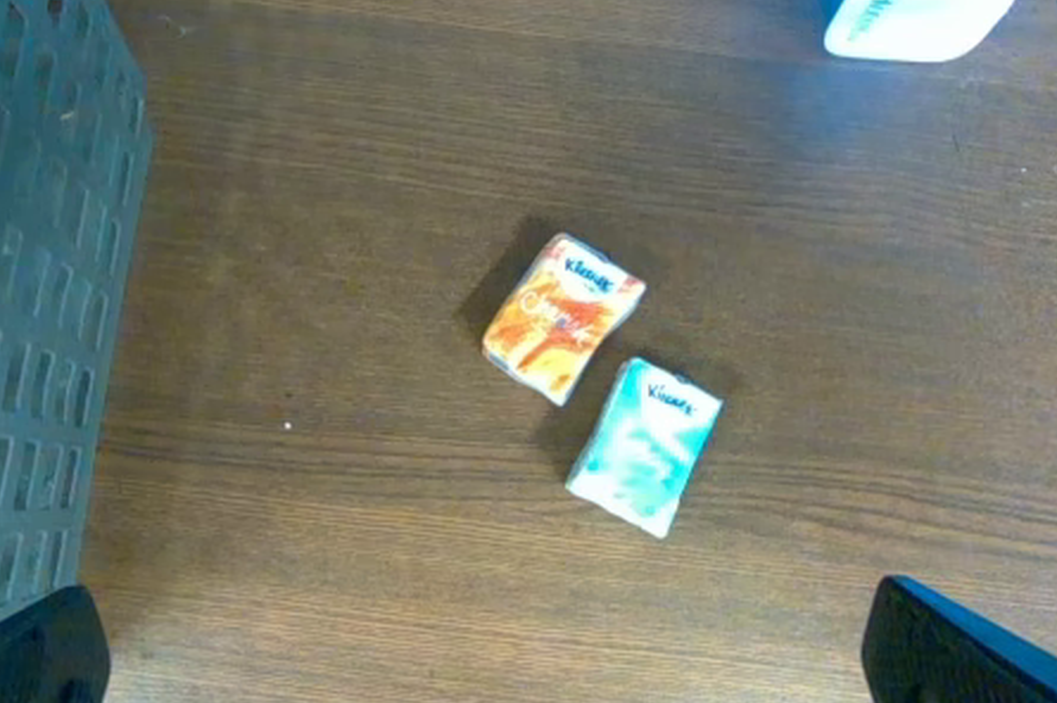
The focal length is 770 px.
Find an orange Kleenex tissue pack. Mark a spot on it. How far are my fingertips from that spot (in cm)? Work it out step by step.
Where the fingertips would meet: pixel (483, 627), depth ≈ 9.5 cm
Orange Kleenex tissue pack: pixel (576, 295), depth ≈ 39.9 cm
Ahead = object depth - fingertip depth = 39.9 - 9.5 = 30.4 cm
Right of the fingertips ≈ 4.5 cm
Down from the fingertips ≈ -6.4 cm
Total distance = √(ahead² + right² + down²) = √(30.4² + 4.5² + (-6.4)²) = 31.4 cm
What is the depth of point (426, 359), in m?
0.416
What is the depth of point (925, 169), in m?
0.447
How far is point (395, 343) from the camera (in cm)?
41.8
